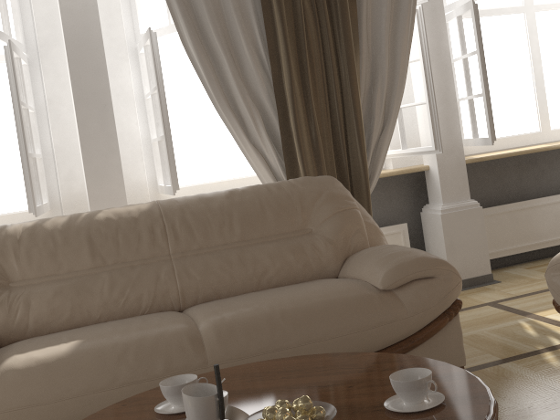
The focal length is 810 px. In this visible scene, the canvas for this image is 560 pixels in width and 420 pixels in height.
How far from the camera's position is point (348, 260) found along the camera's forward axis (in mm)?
3621

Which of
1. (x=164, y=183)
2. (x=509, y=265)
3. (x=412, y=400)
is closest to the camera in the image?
(x=412, y=400)

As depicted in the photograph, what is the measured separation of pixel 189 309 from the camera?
11.0 feet

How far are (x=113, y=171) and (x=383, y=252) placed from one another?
1821 millimetres

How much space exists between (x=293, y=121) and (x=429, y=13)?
4.52ft

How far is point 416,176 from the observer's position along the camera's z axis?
5426mm

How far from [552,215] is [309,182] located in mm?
2505

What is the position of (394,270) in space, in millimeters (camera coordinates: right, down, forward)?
(449, 238, 3183)

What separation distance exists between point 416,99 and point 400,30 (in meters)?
0.72

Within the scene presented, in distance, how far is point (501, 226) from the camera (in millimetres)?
5486

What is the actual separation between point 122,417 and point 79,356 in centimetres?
65

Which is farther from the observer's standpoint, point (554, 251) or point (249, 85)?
point (554, 251)

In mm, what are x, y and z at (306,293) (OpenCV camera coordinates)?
(105, 326, 3199)

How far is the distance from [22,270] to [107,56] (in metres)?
1.89

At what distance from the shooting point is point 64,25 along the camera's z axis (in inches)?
175

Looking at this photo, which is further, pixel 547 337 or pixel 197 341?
pixel 547 337

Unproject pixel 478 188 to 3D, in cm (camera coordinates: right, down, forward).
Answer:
(138, -15, 555)

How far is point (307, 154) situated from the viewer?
14.2 ft

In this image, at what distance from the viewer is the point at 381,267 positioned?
128 inches

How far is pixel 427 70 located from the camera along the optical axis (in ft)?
15.8

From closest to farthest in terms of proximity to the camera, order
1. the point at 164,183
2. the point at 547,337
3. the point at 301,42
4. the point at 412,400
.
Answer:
the point at 412,400 < the point at 547,337 < the point at 301,42 < the point at 164,183

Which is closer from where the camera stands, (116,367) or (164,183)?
(116,367)

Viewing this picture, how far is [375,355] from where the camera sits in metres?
2.48
